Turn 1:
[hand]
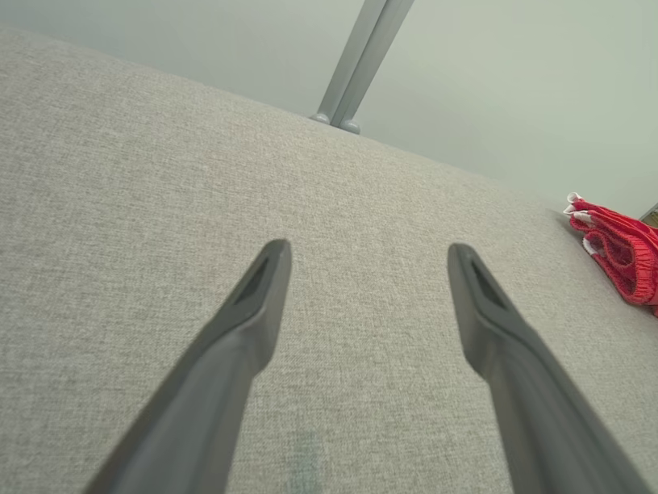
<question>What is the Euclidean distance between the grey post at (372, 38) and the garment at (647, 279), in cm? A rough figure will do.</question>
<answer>46 cm</answer>
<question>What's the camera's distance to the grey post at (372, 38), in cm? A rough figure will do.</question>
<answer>56 cm</answer>
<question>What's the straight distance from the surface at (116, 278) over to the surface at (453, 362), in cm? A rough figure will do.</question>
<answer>16 cm</answer>
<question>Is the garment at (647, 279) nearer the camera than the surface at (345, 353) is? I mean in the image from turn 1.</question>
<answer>nope</answer>
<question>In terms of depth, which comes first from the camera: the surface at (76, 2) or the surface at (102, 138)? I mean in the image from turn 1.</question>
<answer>the surface at (102, 138)</answer>
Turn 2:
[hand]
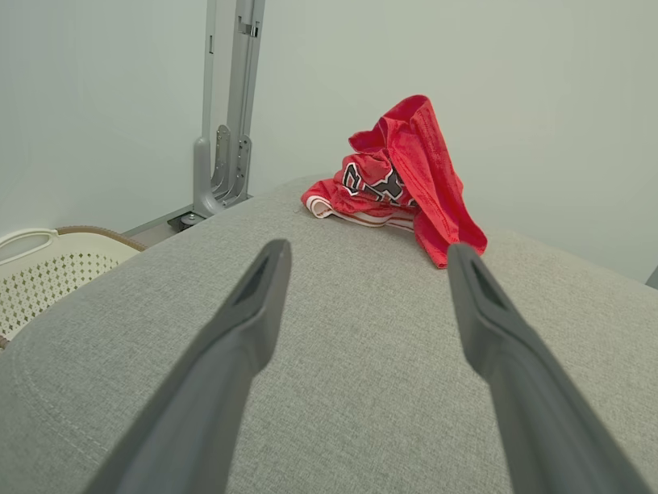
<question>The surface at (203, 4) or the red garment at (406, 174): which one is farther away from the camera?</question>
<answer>the surface at (203, 4)</answer>
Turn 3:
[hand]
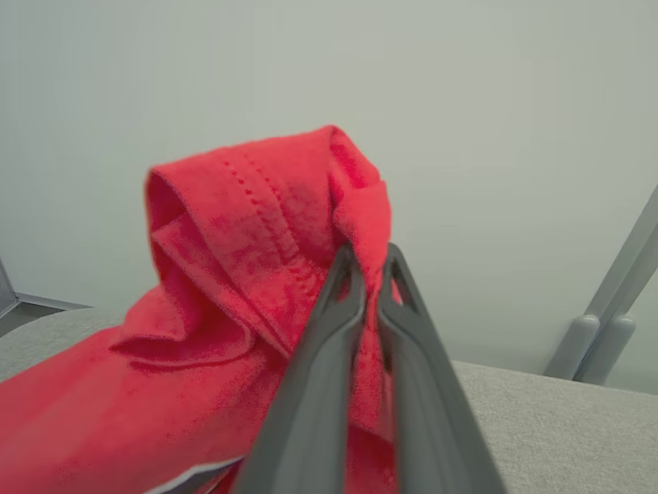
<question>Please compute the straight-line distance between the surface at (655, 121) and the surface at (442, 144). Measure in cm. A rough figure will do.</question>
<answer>22 cm</answer>
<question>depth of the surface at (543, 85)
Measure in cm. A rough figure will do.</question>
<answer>34 cm</answer>
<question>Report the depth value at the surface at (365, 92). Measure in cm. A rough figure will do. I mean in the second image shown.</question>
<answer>67 cm</answer>
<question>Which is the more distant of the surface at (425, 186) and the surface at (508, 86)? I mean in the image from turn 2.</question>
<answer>the surface at (508, 86)</answer>
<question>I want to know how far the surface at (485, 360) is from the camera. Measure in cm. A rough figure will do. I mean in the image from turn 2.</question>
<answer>8 cm</answer>
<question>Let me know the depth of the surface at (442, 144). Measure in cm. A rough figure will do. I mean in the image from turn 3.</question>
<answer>37 cm</answer>
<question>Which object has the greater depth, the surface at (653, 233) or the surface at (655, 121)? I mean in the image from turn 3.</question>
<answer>the surface at (653, 233)</answer>
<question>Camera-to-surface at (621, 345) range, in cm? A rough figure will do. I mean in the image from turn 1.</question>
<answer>29 cm</answer>
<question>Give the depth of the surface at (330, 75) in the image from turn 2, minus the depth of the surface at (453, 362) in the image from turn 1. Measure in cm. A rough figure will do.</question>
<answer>47 cm</answer>
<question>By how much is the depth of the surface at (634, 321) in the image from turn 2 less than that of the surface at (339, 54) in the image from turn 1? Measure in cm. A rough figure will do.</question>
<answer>20 cm</answer>
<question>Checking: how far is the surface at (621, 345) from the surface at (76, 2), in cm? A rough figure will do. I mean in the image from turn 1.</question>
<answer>61 cm</answer>
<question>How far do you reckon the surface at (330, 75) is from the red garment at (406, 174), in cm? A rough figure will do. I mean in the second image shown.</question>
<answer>38 cm</answer>
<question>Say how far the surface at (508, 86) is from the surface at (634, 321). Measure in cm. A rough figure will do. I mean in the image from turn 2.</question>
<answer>40 cm</answer>
